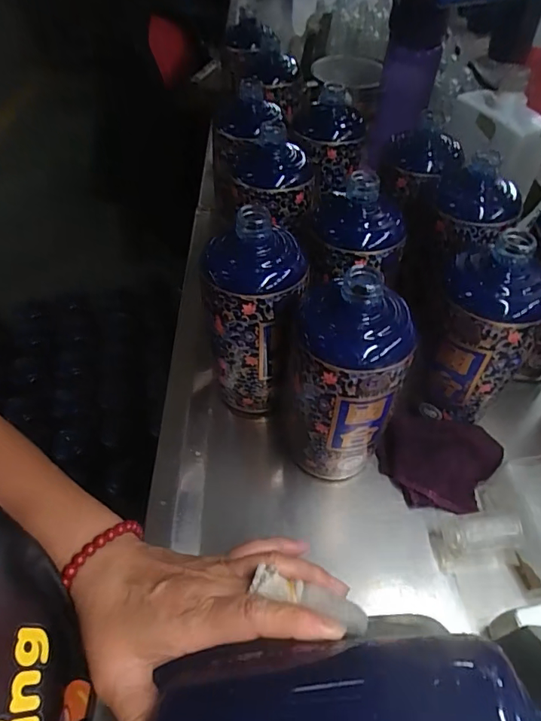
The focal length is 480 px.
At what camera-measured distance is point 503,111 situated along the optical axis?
49.4 cm

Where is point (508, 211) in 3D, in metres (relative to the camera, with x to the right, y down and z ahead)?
(0.202, -0.127, 0.411)

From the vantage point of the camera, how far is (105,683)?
9.85 inches

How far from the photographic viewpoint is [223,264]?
355 millimetres

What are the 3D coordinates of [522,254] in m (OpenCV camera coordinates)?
(0.166, -0.070, 0.318)

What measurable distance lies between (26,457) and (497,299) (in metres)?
0.356

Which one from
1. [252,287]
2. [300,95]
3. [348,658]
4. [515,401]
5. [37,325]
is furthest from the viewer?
[37,325]

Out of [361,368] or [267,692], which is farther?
[361,368]

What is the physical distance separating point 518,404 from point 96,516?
1.281 ft

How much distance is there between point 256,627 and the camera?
244 mm

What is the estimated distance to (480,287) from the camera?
0.345m

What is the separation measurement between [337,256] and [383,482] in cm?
19.4

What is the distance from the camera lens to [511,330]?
328mm

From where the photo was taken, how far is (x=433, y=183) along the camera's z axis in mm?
454

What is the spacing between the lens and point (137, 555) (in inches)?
11.82

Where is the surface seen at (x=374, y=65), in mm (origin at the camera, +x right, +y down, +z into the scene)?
(176, -502, 821)

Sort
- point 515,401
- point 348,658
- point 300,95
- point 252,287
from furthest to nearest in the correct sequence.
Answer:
point 300,95
point 515,401
point 252,287
point 348,658

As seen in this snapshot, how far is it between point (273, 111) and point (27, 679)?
52.7cm

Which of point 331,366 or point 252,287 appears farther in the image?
point 252,287

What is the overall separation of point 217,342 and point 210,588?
189 mm

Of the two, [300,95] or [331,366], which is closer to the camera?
[331,366]

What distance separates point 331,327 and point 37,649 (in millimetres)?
241

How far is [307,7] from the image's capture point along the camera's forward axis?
1141 millimetres
